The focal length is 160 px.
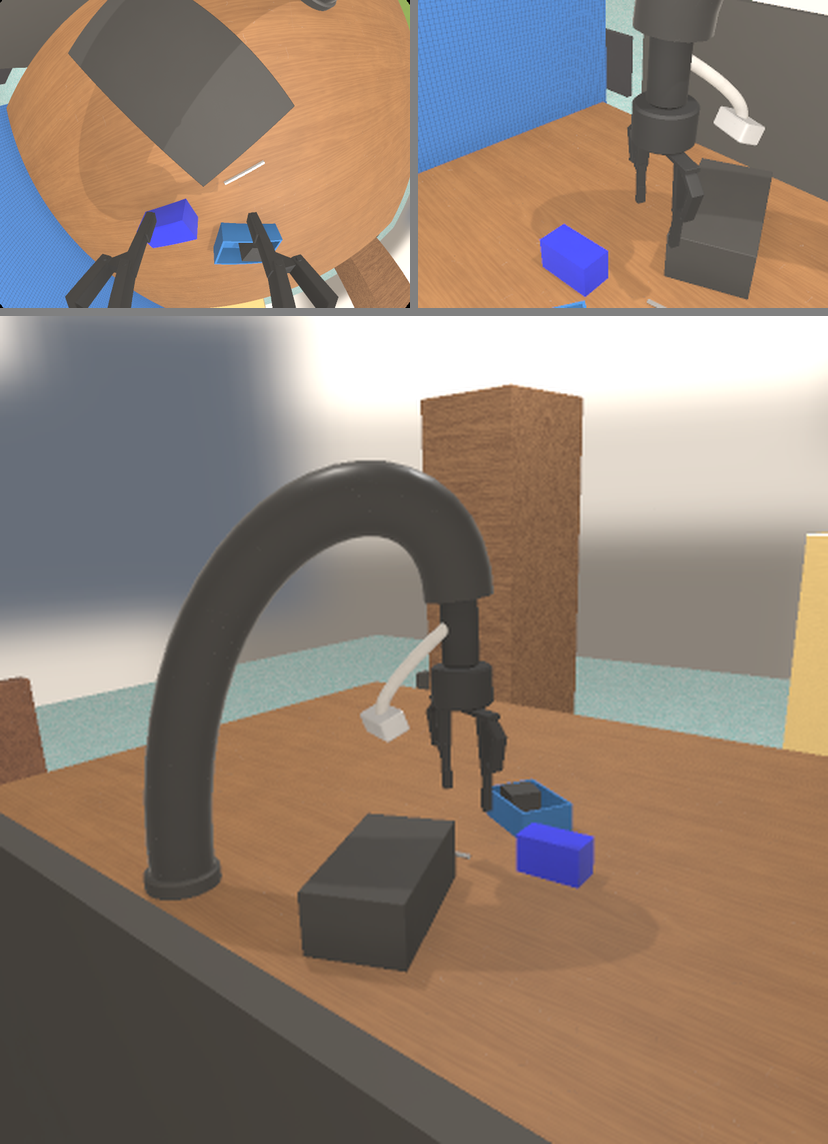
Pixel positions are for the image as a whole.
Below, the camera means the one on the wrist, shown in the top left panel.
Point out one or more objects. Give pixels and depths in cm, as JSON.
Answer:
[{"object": "box", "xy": [181, 79], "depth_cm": 10.9}, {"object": "block", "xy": [174, 224], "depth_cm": 19.3}, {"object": "tray", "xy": [238, 235], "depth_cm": 22.7}]

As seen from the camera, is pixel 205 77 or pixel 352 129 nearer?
pixel 205 77

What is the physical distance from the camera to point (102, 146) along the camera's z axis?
204 mm

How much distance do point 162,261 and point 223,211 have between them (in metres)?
0.215

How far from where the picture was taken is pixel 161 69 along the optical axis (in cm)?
10.6

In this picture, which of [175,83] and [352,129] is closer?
[175,83]

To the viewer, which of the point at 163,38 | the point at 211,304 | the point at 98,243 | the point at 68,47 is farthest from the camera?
the point at 211,304

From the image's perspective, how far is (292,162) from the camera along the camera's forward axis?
0.213 m

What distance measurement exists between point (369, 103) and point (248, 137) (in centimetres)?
29.2

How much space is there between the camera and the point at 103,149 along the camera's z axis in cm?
20.6

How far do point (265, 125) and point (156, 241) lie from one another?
0.711 feet

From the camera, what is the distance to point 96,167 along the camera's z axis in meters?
0.217

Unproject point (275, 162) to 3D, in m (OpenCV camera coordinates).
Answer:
(0.102, 0.012, 0.213)

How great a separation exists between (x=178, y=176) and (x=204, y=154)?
4.02 inches

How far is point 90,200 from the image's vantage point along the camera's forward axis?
24.3 centimetres

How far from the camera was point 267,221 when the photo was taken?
0.837 feet

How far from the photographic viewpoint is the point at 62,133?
0.640ft

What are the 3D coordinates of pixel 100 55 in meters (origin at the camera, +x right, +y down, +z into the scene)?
(-0.091, -0.086, 0.097)
